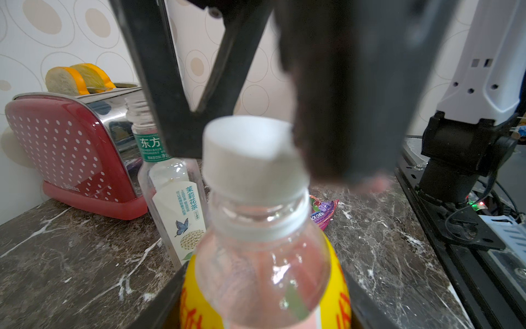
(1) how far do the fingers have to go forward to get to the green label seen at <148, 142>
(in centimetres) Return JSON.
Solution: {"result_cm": 10.1}
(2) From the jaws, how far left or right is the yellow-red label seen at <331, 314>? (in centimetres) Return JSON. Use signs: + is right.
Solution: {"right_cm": 2.4}
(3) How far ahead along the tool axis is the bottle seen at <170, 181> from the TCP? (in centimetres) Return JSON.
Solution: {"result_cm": 9.7}
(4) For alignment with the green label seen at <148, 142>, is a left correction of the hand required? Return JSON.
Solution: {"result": true}
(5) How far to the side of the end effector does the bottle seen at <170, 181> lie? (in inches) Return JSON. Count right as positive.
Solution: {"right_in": -3.6}
